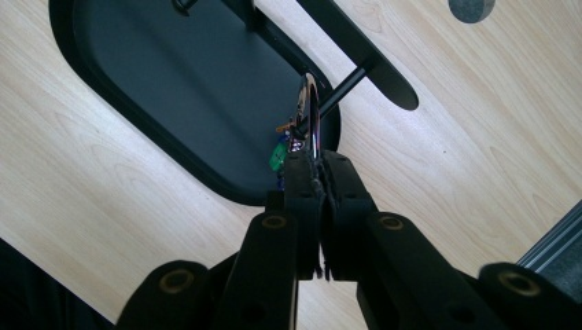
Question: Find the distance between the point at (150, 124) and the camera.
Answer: 0.301 m

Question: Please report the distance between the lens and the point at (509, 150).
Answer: 0.328 m

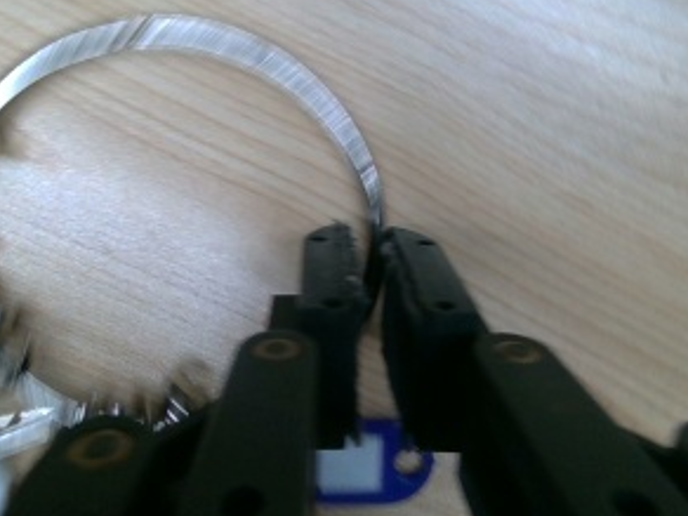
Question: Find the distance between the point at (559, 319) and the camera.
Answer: 0.115 m

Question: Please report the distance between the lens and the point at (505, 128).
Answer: 0.105 m

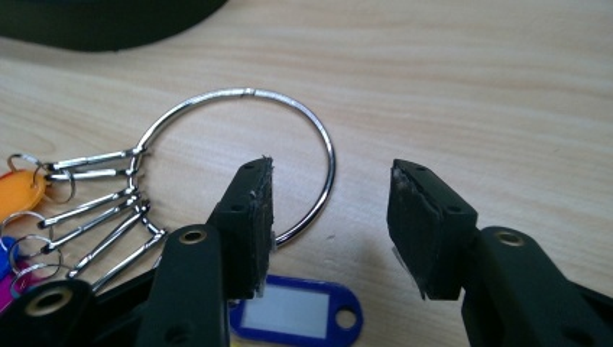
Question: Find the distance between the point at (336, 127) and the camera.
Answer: 0.147 m

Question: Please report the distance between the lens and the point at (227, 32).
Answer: 0.182 m

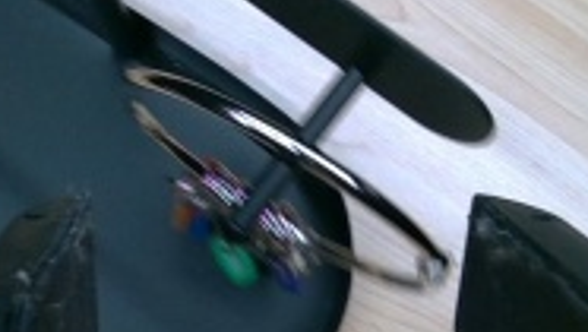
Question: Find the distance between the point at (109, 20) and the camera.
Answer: 0.286 m

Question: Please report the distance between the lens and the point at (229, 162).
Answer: 0.313 m

